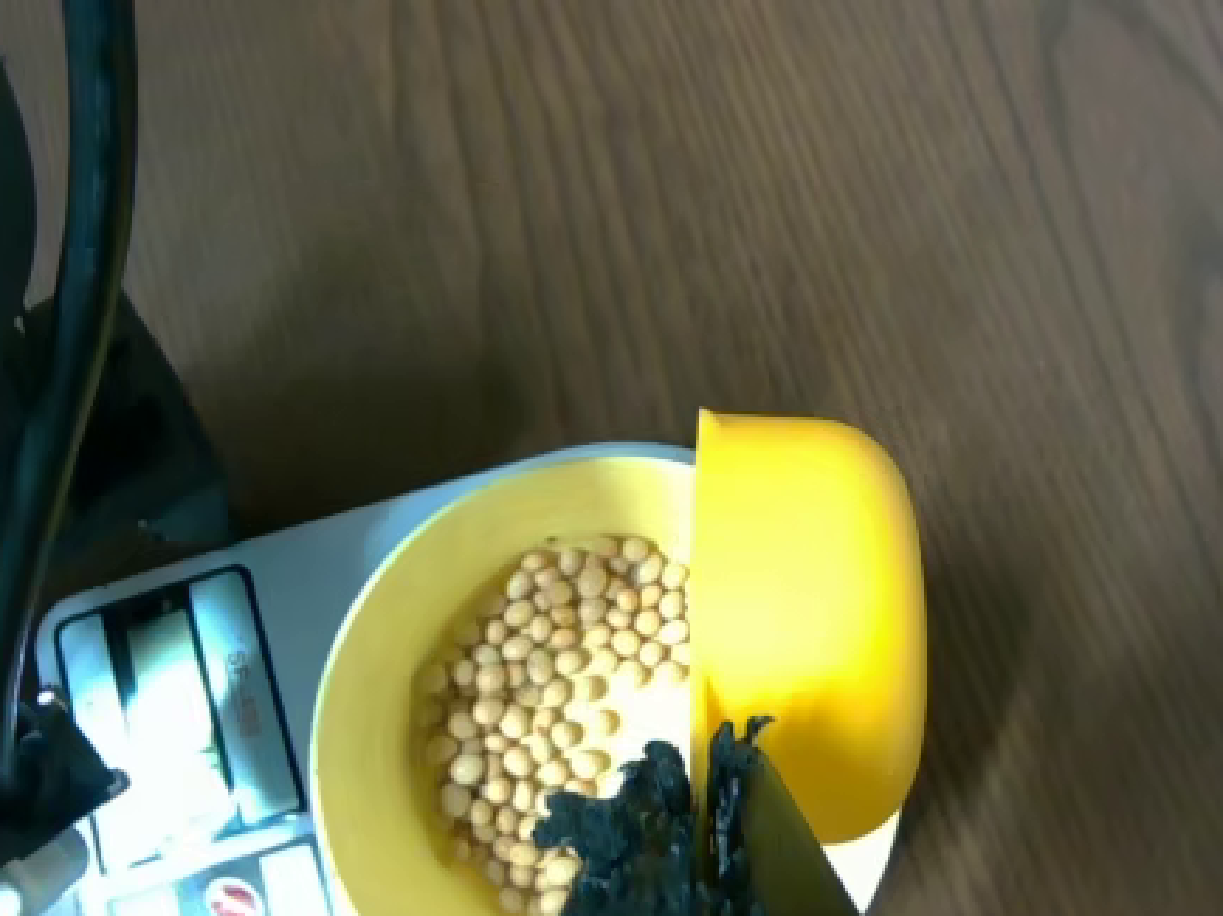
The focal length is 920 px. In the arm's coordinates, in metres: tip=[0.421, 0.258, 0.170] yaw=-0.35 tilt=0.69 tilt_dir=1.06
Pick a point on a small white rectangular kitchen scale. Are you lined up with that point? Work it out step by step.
Small white rectangular kitchen scale: at (181, 652)
Going straight down, the gripper lands at: (668, 838)
Offset right in the image ≈ -0.110 m
Offset up in the image ≈ 0.031 m
Image right, in the arm's axes = (cos(yaw), sin(yaw)) = (cos(-0.35), sin(-0.35)) = (0.939, -0.343)
Image up, in the arm's axes = (-sin(yaw), cos(yaw)) = (0.343, 0.939)
Move = offset right · image right + offset up · image up = -0.110 · (0.939, -0.343) + 0.031 · (0.343, 0.939) = (-0.093, 0.067) m
Goal = tip + move = (0.421, 0.258) + (-0.093, 0.067) = (0.328, 0.325) m
Length of the move = √((-0.093)² + 0.067²) = 0.115 m
Lined up (within 0.02 m)? 0.115 ≥ 0.02, so no
